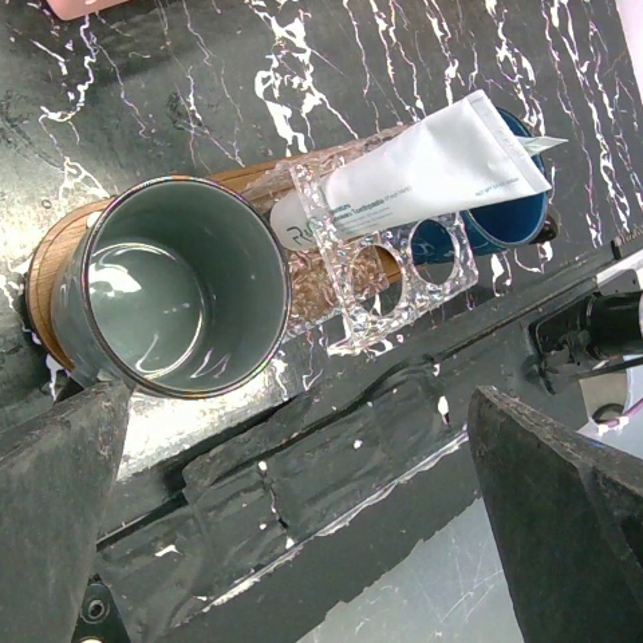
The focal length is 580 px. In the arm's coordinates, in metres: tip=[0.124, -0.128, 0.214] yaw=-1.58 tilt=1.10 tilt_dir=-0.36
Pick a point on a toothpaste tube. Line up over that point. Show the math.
Toothpaste tube: pixel (454, 166)
Going straight down, the gripper lands at: (168, 395)
Gap right in the picture ≈ 0.091 m
Gap up in the picture ≈ 0.091 m
Picture right, in the arm's axes = (cos(yaw), sin(yaw)) = (cos(-1.58), sin(-1.58)) = (-0.009, -1.000)
Picture up, in the arm's axes = (-sin(yaw), cos(yaw)) = (1.000, -0.009)
Move = gap right × picture right + gap up × picture up = 0.091 × (-0.009, -1.000) + 0.091 × (1.000, -0.009) = (0.090, -0.092) m
Target = tip + move = (0.124, -0.128) + (0.090, -0.092) = (0.214, -0.220) m
Length of the move = √(0.090² + (-0.092)²) = 0.129 m
Lined up to begin with (within 0.02 m)? 0.129 ≥ 0.02, so no
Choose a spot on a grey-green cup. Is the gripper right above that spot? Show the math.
Grey-green cup: pixel (170, 300)
Going straight down, the gripper lands at: (168, 395)
Gap right in the picture ≈ 0.031 m
Gap up in the picture ≈ 0.050 m
Picture right, in the arm's axes = (cos(yaw), sin(yaw)) = (cos(-1.58), sin(-1.58)) = (-0.009, -1.000)
Picture up, in the arm's axes = (-sin(yaw), cos(yaw)) = (1.000, -0.009)
Move = gap right × picture right + gap up × picture up = 0.031 × (-0.009, -1.000) + 0.050 × (1.000, -0.009) = (0.050, -0.031) m
Target = tip + move = (0.124, -0.128) + (0.050, -0.031) = (0.174, -0.159) m
Length of the move = √(0.050² + (-0.031)²) = 0.059 m
Lined up (within 0.02 m)? 0.059 ≥ 0.02, so no
